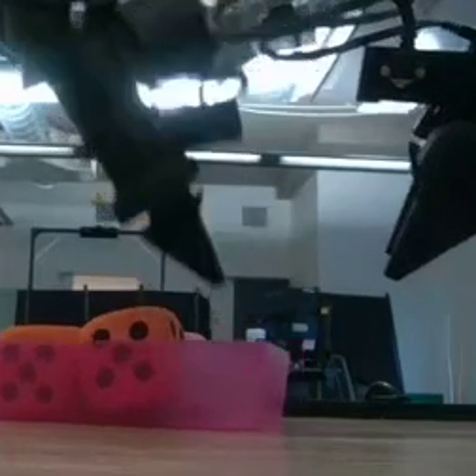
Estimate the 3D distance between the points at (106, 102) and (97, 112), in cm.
1.0
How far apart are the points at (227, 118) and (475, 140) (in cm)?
20.0
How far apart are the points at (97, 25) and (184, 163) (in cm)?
15.9
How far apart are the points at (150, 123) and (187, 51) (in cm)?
7.3
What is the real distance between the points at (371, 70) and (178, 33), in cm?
17.8
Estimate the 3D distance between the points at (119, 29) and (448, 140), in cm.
27.4
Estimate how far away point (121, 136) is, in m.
0.457
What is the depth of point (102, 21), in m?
0.476
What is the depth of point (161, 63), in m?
0.474
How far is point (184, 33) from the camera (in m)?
0.472
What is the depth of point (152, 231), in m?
0.472
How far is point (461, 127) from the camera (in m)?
0.295
